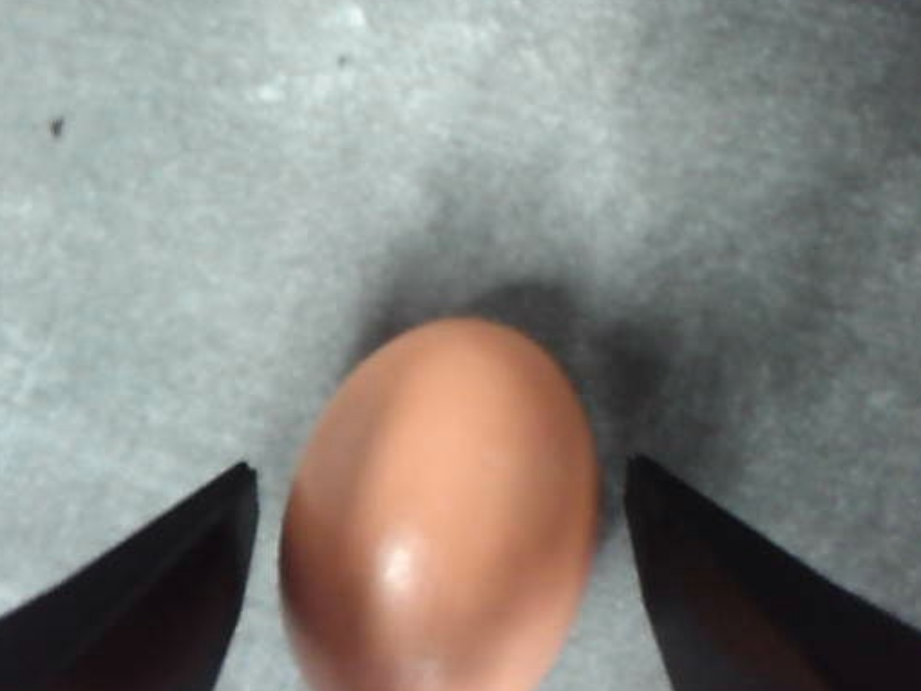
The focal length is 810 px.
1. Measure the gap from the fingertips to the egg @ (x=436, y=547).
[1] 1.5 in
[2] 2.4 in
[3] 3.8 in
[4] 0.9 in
[4]
